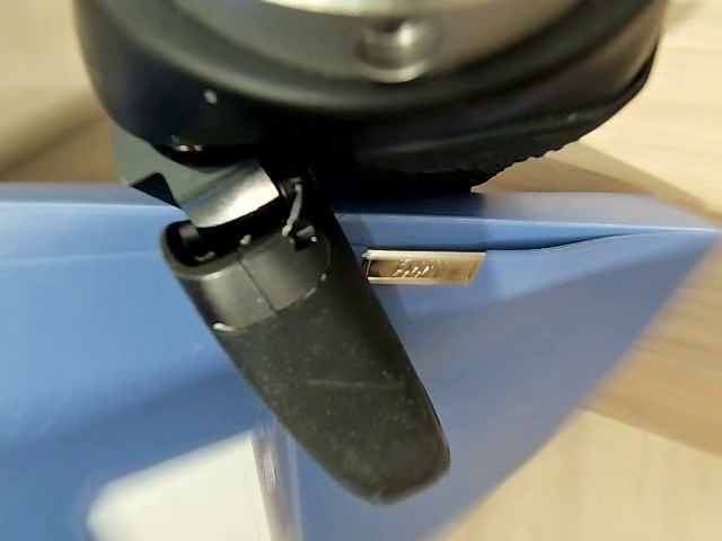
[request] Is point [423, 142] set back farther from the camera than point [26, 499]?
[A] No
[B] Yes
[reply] [A] No
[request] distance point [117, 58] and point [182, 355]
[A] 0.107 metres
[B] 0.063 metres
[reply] [B] 0.063 metres
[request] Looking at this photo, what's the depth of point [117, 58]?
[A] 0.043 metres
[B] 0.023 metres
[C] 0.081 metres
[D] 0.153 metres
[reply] [A] 0.043 metres
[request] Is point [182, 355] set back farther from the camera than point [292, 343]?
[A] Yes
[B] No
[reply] [A] Yes
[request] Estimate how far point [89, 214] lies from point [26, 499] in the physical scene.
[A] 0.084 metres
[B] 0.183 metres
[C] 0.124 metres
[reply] [A] 0.084 metres
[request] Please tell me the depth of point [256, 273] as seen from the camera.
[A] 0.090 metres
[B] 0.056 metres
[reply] [B] 0.056 metres
